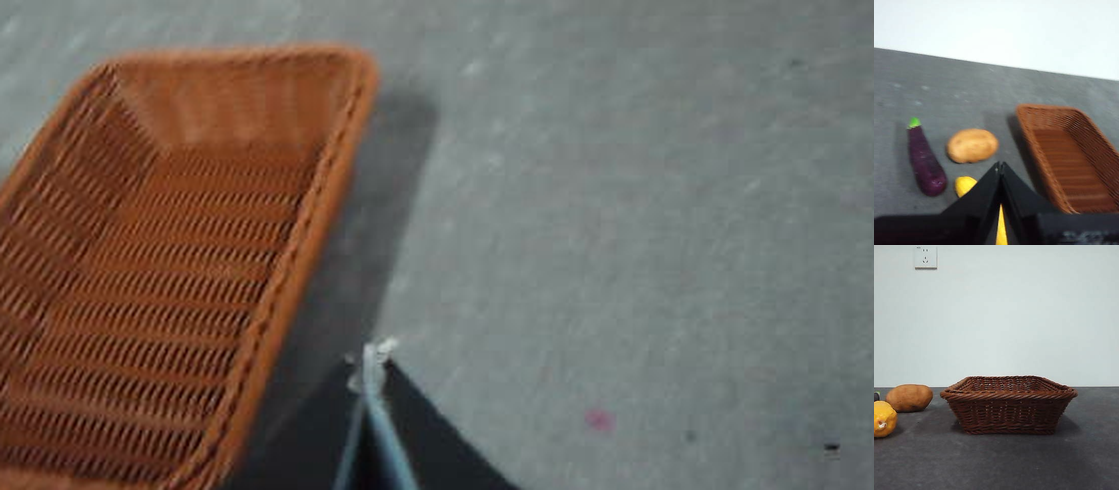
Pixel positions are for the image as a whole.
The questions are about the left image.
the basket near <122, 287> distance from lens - 48.9 centimeters
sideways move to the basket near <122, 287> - 13.7 centimeters to the left
